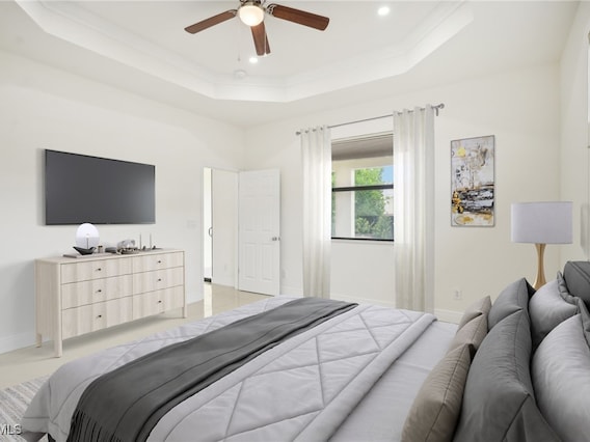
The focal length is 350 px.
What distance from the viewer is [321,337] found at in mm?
1736

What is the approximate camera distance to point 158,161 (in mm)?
4419

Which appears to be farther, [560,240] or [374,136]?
[374,136]

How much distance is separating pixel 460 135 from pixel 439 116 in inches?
12.7

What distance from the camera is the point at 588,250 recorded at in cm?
224

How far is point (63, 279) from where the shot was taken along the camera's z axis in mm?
3021

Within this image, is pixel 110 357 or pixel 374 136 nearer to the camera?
pixel 110 357

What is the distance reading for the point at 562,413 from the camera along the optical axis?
0.75 meters

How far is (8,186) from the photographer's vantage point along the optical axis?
3088mm

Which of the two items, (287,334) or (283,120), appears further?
(283,120)

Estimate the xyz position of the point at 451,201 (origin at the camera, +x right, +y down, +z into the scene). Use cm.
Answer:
(176, -22, 399)

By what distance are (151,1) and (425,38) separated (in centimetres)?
245

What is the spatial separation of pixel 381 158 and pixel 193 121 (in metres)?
2.67

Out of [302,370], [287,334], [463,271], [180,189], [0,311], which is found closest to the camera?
[302,370]

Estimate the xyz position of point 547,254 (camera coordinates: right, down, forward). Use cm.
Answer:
(251, 34, 355)

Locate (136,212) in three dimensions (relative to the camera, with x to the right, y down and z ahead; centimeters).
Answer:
(-192, -11, 414)

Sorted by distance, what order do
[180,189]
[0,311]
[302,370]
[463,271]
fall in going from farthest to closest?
1. [180,189]
2. [463,271]
3. [0,311]
4. [302,370]

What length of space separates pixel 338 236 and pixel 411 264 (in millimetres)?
1283

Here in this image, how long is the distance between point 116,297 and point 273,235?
244cm

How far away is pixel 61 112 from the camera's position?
347cm

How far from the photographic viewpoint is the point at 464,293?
3938 millimetres

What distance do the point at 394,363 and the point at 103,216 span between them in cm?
350

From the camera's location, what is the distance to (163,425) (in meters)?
1.05
